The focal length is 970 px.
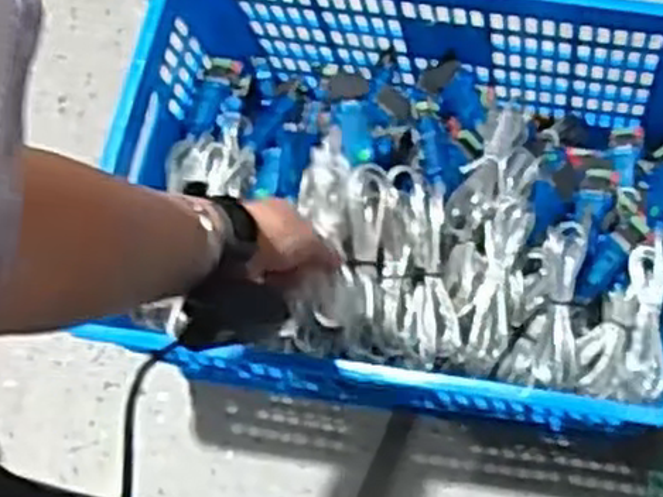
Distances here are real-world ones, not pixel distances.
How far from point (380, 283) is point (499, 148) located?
16.1 centimetres

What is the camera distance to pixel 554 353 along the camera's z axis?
2.619 feet

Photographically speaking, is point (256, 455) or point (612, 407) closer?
point (612, 407)

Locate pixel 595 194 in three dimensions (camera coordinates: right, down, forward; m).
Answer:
(0.225, -0.046, 0.806)

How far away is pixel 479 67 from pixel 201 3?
0.265 m

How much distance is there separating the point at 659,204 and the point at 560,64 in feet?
0.581

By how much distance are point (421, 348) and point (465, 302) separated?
5.3 cm

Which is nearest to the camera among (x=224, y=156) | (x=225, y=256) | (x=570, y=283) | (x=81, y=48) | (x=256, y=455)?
(x=225, y=256)

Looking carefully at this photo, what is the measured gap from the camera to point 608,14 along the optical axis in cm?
78.0

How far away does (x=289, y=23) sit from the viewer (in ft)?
3.099

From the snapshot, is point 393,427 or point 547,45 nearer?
point 547,45

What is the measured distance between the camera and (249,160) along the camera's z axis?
2.937 ft

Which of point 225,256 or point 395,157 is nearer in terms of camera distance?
point 225,256

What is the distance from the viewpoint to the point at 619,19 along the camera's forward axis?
0.781 meters

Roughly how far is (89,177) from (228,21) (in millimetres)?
491

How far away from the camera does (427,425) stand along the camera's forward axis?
3.253 feet

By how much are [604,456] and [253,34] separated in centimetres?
54.2

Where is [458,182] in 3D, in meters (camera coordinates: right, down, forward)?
(0.110, -0.057, 0.834)

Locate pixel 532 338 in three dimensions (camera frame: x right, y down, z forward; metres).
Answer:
(0.172, 0.077, 0.826)

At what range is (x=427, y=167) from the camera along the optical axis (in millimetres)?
806

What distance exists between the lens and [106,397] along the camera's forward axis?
1055 millimetres

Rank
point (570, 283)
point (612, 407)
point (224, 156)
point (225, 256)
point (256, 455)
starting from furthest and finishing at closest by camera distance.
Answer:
point (256, 455), point (224, 156), point (570, 283), point (612, 407), point (225, 256)

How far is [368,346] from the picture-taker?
0.795 metres
